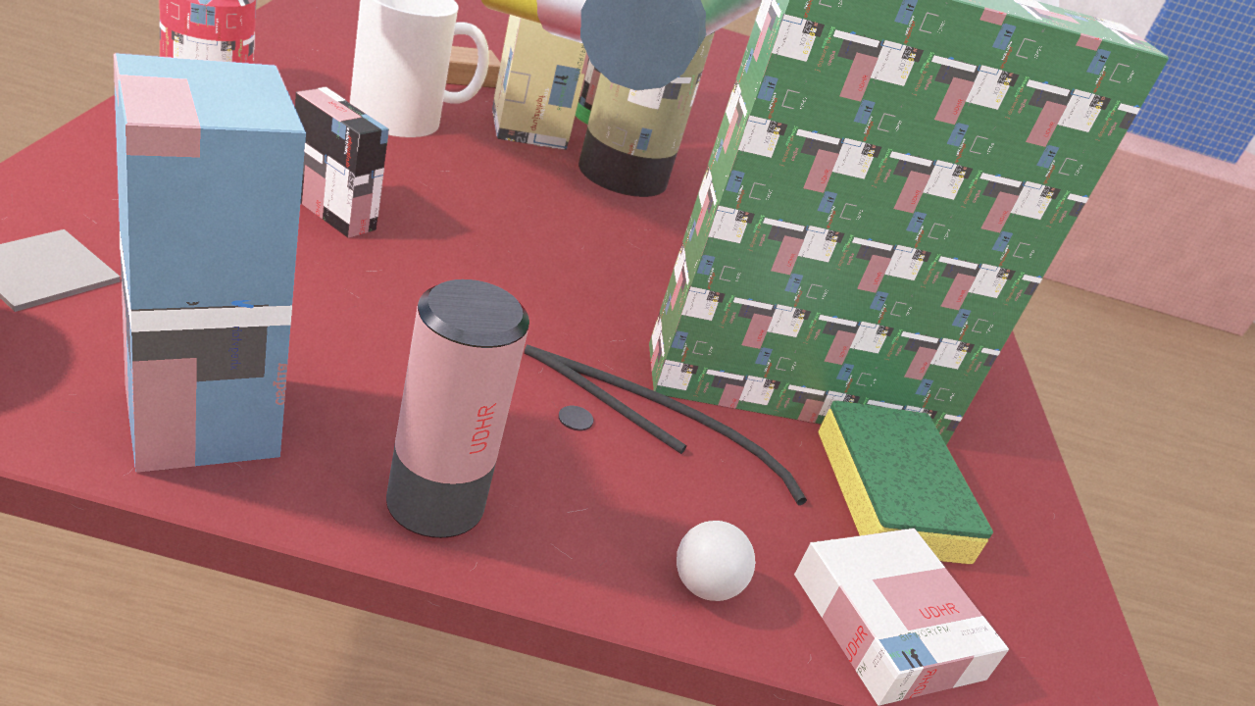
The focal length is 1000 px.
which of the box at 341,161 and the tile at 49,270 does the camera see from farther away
the box
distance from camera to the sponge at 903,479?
roughly 62.5 cm
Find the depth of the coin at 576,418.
roughly 63.5 cm
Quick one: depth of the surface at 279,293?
roughly 48.2 cm
